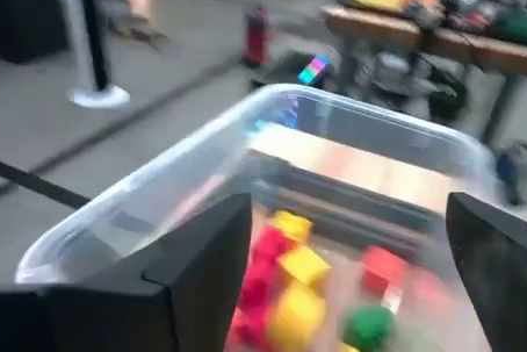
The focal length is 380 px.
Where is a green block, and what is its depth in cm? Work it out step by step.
Position in the image: (368, 327)
Edge pixels: (346, 323), (389, 333)
Apparent span = √((389 - 346)² + (333 - 323)²) = 44 px
Physical span ≈ 3.3 cm
Distance = focal length · physical span / apparent span = 380 · 3.3 / 44 = 28.5 cm
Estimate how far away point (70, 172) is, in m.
1.73
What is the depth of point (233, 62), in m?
3.19
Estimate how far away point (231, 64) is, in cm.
313.3
